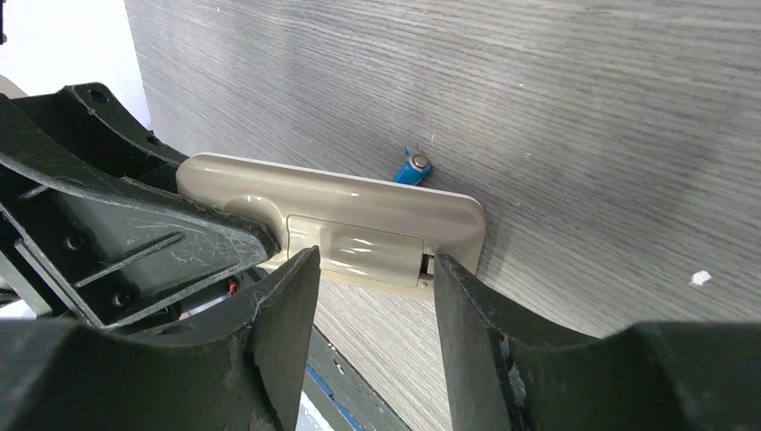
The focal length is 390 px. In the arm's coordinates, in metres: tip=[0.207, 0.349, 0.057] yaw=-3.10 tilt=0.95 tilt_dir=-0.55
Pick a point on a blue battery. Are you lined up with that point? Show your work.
Blue battery: pixel (415, 168)
Going straight down, the gripper lands at: (382, 257)
Error right in the image ≈ -0.013 m, ignoring height (the point only appears right of the landing spot because of the viewpoint)
Error up in the image ≈ 0.028 m
Image right, in the arm's axes = (cos(yaw), sin(yaw)) = (cos(-3.10), sin(-3.10)) = (-0.999, -0.042)
Image up, in the arm's axes = (-sin(yaw), cos(yaw)) = (0.042, -0.999)
Move = error right × image right + error up × image up = -0.013 × (-0.999, -0.042) + 0.028 × (0.042, -0.999) = (0.014, -0.027) m
New position = tip + move = (0.207, 0.349) + (0.014, -0.027) = (0.221, 0.322) m
Length of the move = √(0.014² + (-0.027)²) = 0.030 m
Lined up (within 0.02 m)? 0.030 ≥ 0.02, so no
